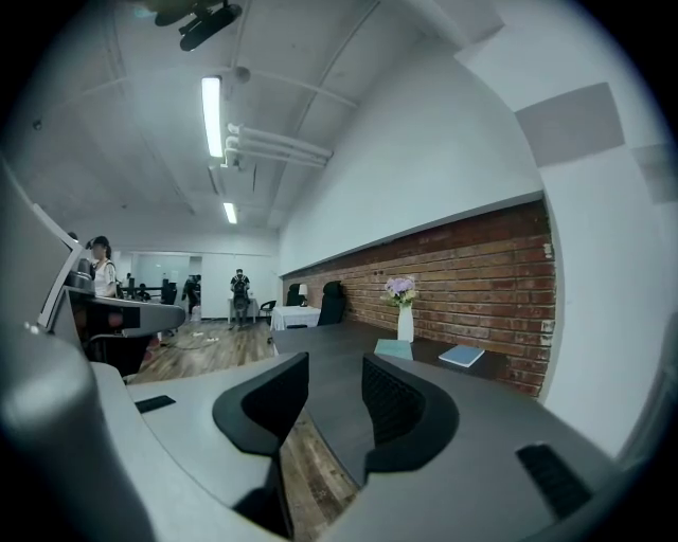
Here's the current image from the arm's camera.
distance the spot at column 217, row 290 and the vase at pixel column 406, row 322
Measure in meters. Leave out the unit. 4.940
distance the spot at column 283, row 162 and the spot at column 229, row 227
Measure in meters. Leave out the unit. 3.151
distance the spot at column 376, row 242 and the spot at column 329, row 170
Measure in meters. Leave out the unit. 1.271
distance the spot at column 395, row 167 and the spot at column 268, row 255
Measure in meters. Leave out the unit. 4.609
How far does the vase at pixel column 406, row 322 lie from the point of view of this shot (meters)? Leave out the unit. 0.851
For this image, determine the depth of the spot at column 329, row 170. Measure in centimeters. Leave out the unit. 176.7
